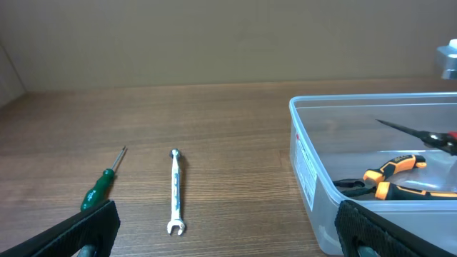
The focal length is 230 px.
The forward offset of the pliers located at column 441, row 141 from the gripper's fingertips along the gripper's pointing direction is 0.175 m.
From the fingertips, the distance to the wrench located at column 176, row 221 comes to 0.199 m.
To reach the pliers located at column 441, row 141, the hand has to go right.
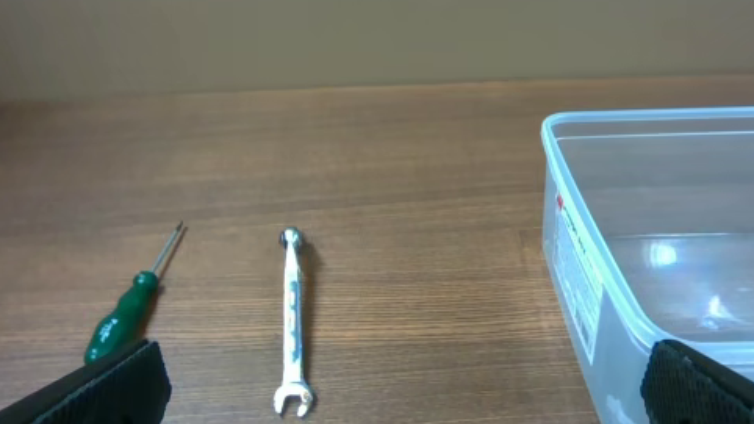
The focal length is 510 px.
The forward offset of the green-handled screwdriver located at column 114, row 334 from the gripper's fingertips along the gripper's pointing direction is 0.154 m.
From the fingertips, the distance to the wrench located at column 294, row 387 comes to 0.199 m.
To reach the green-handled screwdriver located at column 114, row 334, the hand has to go left.
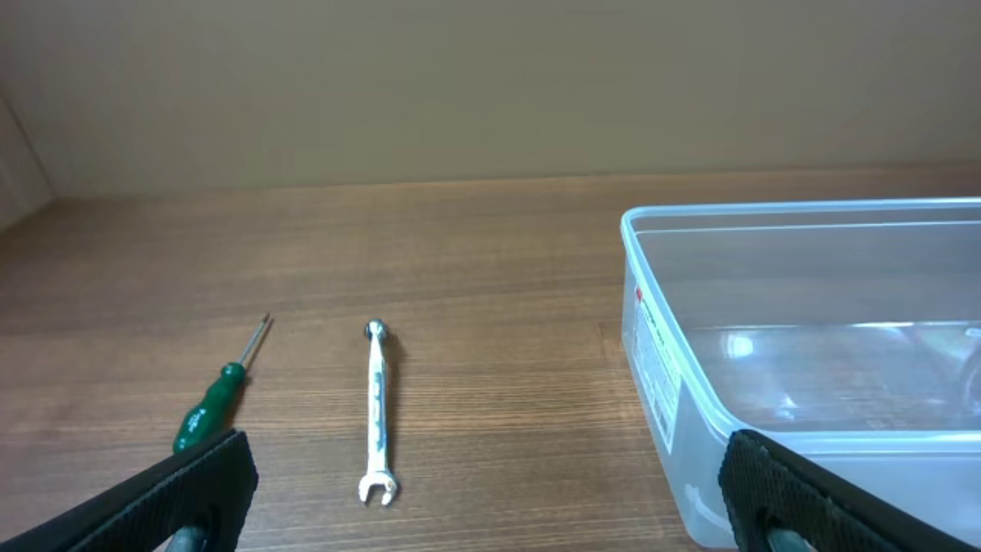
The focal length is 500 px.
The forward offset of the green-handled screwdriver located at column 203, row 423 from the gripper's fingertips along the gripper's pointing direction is 0.154 m.
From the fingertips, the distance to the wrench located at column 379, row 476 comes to 0.199 m.
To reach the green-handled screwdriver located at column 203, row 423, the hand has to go left.
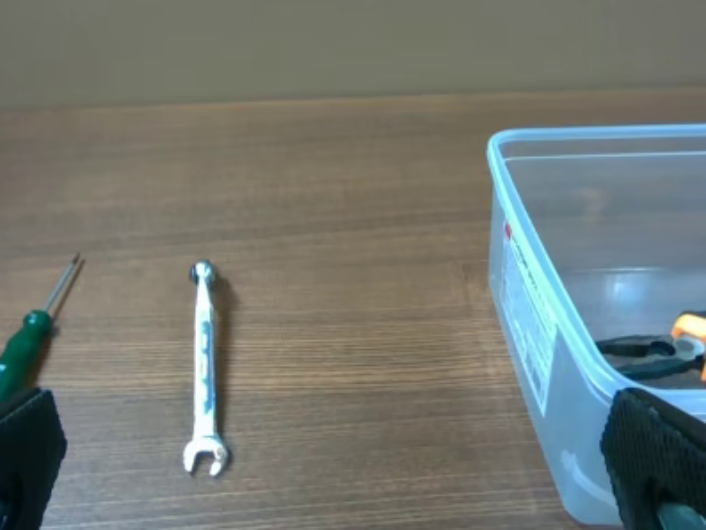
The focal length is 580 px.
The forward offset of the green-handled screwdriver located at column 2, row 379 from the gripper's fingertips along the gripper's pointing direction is 0.155 m.
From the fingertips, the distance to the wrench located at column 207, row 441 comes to 0.199 m.
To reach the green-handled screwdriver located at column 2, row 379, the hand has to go left.
